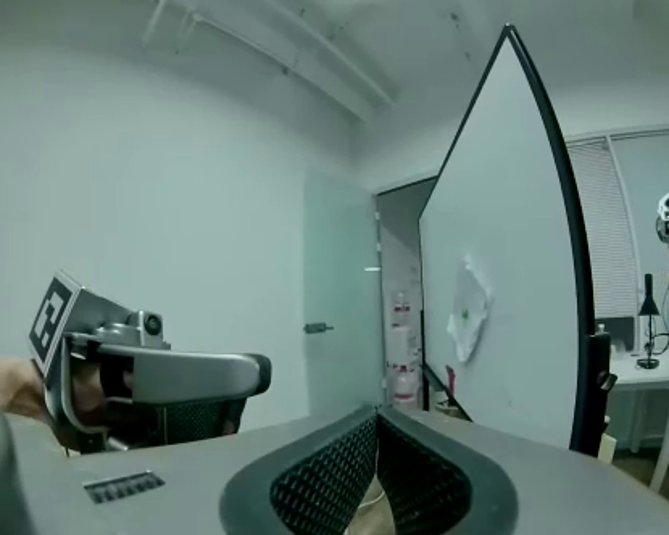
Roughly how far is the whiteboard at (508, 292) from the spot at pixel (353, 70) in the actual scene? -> A string stretched from the whiteboard at (508, 292) to the spot at pixel (353, 70) would measure 255.3 cm.
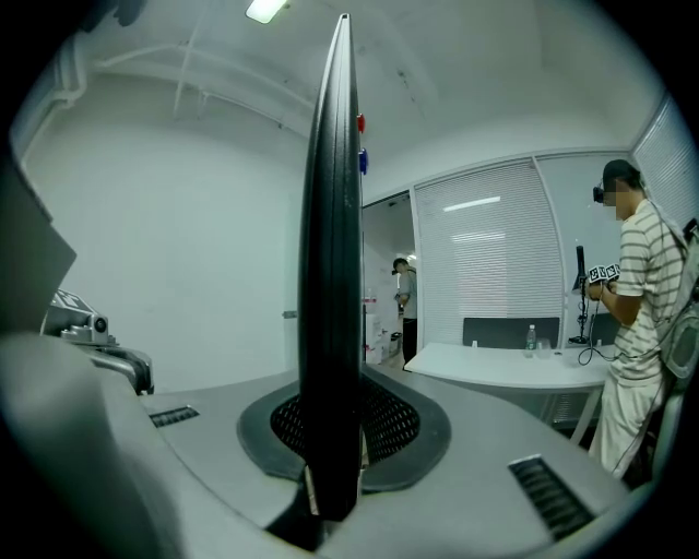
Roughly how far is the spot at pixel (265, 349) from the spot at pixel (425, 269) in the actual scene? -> A string stretched from the spot at pixel (265, 349) to the spot at pixel (425, 269) would measure 167.1 cm.
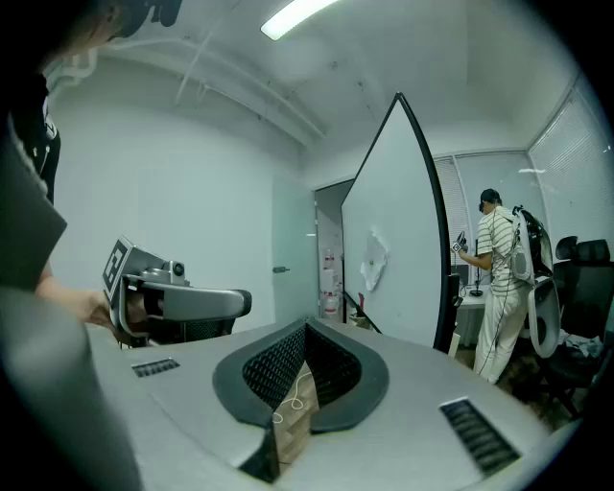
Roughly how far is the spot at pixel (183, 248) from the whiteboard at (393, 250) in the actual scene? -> A string stretched from the spot at pixel (183, 248) to the whiteboard at (393, 250) would measure 156.3 cm.
